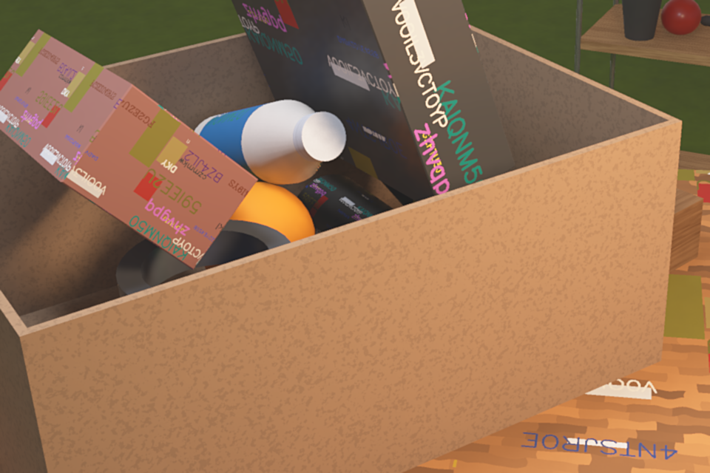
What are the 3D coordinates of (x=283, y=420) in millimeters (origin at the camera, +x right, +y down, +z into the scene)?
(-38, 98, 670)

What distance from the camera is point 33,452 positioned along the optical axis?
0.623 m

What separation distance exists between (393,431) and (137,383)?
170mm

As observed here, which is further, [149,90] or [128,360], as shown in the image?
[149,90]

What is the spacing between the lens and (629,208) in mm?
747

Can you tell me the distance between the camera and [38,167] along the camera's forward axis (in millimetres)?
862

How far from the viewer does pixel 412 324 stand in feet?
2.268

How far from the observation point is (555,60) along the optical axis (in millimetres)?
3162

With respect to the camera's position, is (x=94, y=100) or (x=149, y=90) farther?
(x=149, y=90)

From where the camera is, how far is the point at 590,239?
740 mm

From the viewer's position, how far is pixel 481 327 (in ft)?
2.366

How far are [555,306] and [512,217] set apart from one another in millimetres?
77

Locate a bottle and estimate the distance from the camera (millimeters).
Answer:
(276, 140), 787 millimeters

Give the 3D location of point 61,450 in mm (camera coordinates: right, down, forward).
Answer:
(-140, 102, 604)

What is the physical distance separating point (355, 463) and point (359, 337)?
0.083 metres

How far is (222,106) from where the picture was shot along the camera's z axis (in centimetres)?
91.8

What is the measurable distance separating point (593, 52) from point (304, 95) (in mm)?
2455

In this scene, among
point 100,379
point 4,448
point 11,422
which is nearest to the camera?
point 100,379
